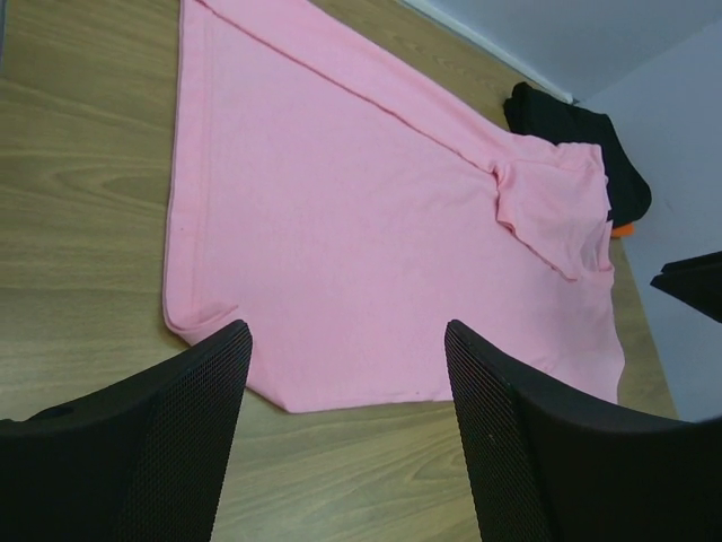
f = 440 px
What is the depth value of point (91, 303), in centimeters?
Around 23.8 centimeters
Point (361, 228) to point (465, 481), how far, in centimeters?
Around 23.2 centimeters
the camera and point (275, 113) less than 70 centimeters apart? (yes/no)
Yes
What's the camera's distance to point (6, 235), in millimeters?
Around 223 millimeters
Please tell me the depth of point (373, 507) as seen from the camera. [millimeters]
Around 310 millimeters
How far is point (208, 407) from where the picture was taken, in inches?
Around 4.4 inches
